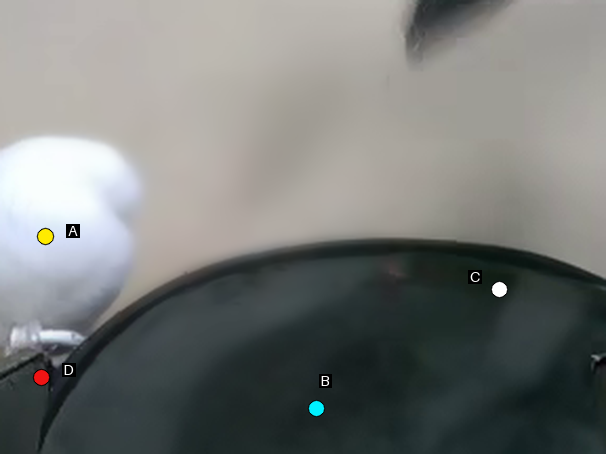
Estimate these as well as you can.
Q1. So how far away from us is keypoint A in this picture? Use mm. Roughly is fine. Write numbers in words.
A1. Two hundred two millimetres

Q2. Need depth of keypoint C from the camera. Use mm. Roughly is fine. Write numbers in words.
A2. Two hundred thirty-seven millimetres

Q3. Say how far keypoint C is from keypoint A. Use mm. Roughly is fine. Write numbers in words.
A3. One hundred twenty-four millimetres

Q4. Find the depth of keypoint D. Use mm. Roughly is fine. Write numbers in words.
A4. Ninety-six millimetres

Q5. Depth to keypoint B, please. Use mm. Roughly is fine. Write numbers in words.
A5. Two hundred two millimetres

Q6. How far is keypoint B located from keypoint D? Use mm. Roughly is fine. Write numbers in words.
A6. One hundred fifteen millimetres

